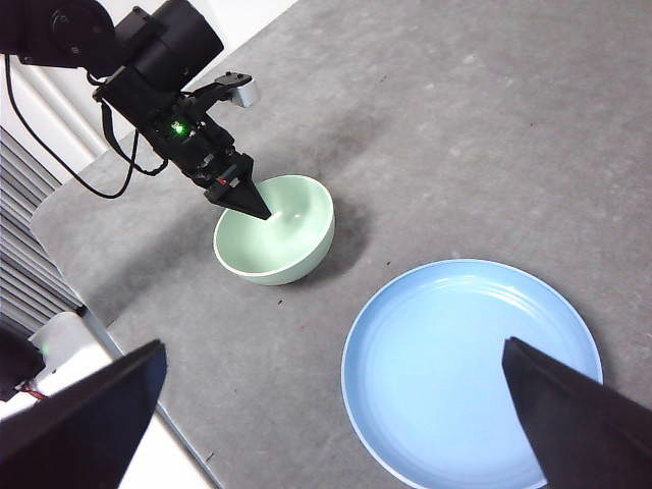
The depth of pixel (402, 232) minus the depth of pixel (565, 296) comes out to 9.3 centimetres.
Pixel (284, 325) and pixel (564, 259) sit about 27.5 centimetres from each other.
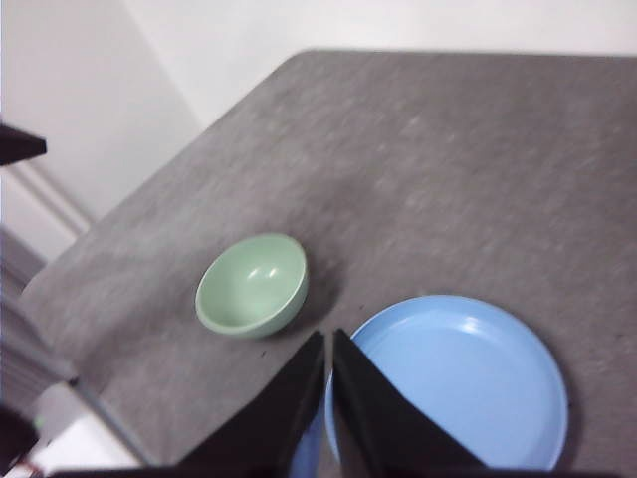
The depth of pixel (272, 272) minus the depth of pixel (324, 332) comes out to 7.9 centimetres.
Pixel (213, 272) and pixel (443, 112) sit about 42.3 centimetres from each other.
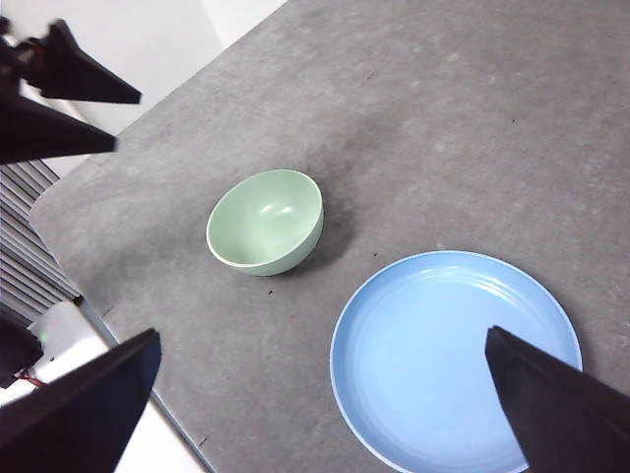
The depth of pixel (188, 96) minus the depth of pixel (534, 86) comes out to 23.5 centimetres.
Pixel (202, 171) and pixel (250, 121) sit about 11.4 centimetres from each other.
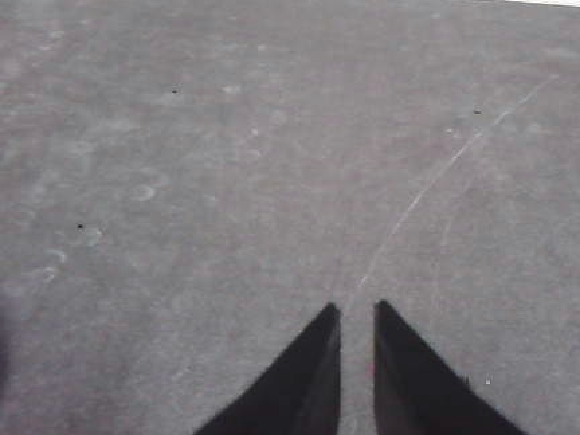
The depth of pixel (520, 293) minus the depth of pixel (381, 381) comes out to 19.2 centimetres.
Pixel (381, 381) and pixel (270, 372) sit about 2.3 centimetres from each other.
